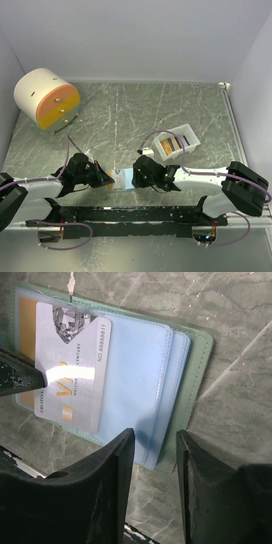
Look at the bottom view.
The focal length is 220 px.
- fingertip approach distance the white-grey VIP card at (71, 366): 4.0 cm
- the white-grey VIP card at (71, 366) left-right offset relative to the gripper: 6.2 cm left
